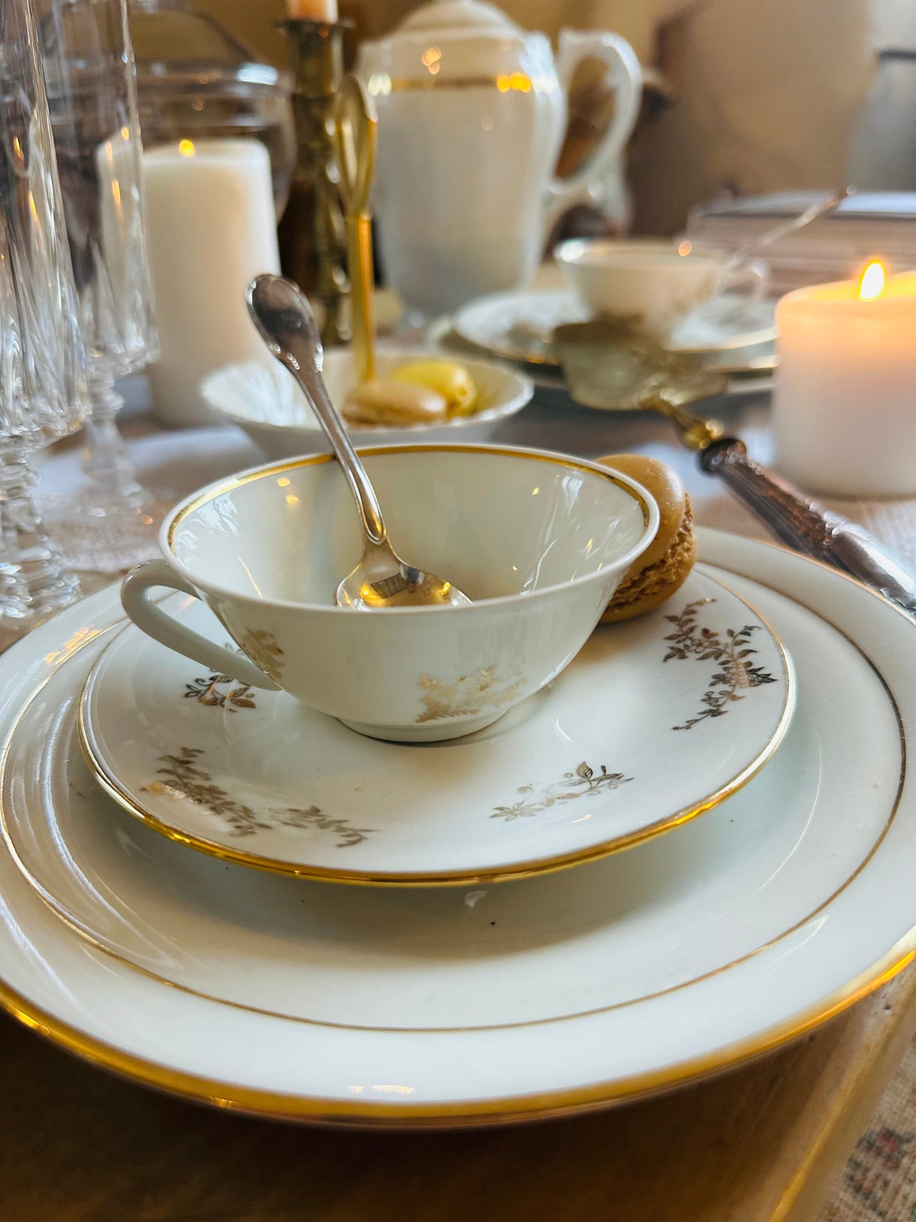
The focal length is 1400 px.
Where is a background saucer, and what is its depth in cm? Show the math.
Pixel: (557, 305)
Endpoints: (452, 323), (774, 325)
Apparent size = √((774 - 452)² + (325 - 323)²) = 322 px
Physical size ≈ 14.8 cm
Distance from the camera = focal length · physical size / apparent size = 1400 · 14.8 / 322 = 64.3 cm
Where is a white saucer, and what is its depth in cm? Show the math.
Pixel: (457, 784)
Endpoints: (100, 779), (784, 725)
Apparent size = √((784 - 100)² + (779 - 725)²) = 686 px
Physical size ≈ 15.3 cm
Distance from the camera = focal length · physical size / apparent size = 1400 · 15.3 / 686 = 31.2 cm
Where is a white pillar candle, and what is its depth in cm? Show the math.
Pixel: (204, 264)
Endpoints: (189, 423), (216, 139)
Apparent size = √((216 - 189)² + (423 - 139)²) = 285 px
Physical size ≈ 11.6 cm
Distance from the camera = focal length · physical size / apparent size = 1400 · 11.6 / 285 = 57.0 cm
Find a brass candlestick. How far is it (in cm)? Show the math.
Pixel: (316, 175)
Endpoints: (312, 21), (324, 341)
Apparent size = √((324 - 312)² + (341 - 21)²) = 320 px
Physical size ≈ 14.6 cm
Distance from the camera = focal length · physical size / apparent size = 1400 · 14.6 / 320 = 63.9 cm
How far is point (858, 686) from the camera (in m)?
0.339
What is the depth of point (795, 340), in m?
0.501
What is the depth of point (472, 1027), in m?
0.267
